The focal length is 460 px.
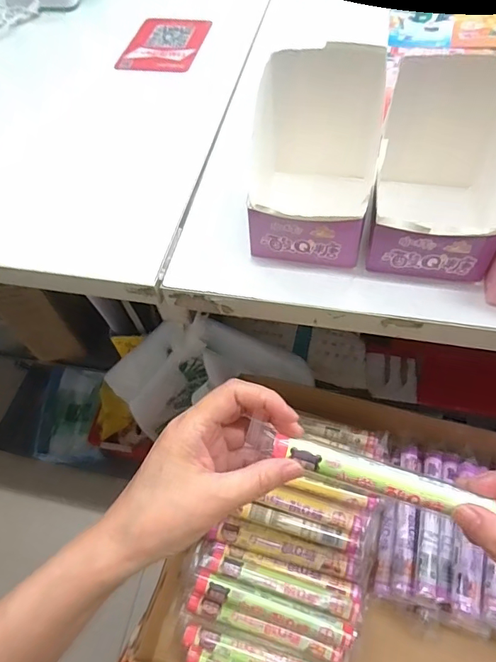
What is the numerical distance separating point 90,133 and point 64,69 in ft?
0.321

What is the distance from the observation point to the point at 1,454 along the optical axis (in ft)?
3.938

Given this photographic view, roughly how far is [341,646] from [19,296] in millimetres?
569

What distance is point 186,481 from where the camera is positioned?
0.862ft

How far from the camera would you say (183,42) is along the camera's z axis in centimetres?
56.0

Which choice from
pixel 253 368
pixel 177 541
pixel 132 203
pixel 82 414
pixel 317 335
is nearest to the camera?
pixel 177 541

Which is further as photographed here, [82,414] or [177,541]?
[82,414]

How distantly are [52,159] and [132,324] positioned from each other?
1.063 ft

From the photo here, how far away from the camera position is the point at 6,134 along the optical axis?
66.0cm

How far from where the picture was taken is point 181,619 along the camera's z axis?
1.388 ft

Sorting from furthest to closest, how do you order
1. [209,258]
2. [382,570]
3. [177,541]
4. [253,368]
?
1. [253,368]
2. [382,570]
3. [209,258]
4. [177,541]

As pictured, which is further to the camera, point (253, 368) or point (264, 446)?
point (253, 368)

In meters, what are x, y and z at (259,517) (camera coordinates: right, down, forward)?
(0.012, 0.184, 0.450)

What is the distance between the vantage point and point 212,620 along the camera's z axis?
0.413 m

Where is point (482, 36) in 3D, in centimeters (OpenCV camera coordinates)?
(26.4, -33.1, 51.3)

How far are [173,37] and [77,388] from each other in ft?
2.647

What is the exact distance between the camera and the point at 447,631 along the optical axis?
0.408 m

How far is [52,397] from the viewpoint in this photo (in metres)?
1.080

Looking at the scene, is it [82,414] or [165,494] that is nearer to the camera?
[165,494]

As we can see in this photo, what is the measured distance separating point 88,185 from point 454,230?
0.646 m

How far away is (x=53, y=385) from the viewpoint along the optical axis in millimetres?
1097

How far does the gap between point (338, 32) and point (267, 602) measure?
61.6cm

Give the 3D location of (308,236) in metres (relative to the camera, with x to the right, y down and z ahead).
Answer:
(0.042, -0.066, 0.319)
